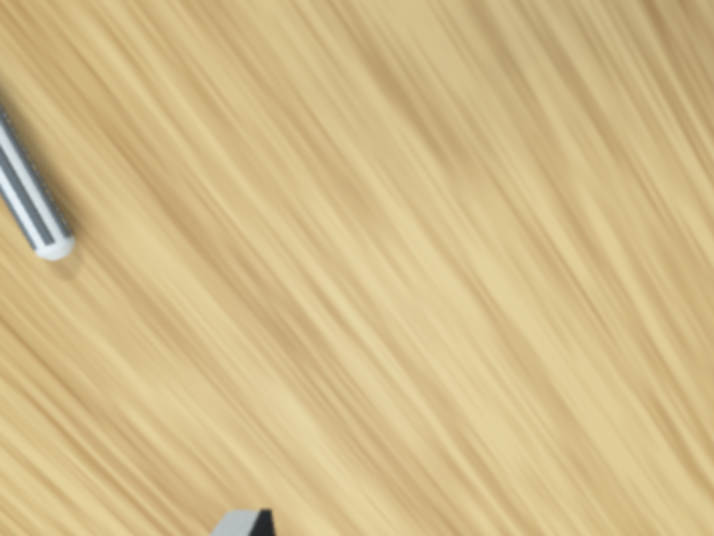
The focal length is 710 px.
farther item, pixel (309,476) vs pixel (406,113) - pixel (309,476)
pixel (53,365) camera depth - 26.8 cm
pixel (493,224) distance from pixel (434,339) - 4.6 cm
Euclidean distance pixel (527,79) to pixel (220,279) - 12.0 cm
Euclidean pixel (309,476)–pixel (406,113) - 13.8 cm
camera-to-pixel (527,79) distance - 21.7 cm
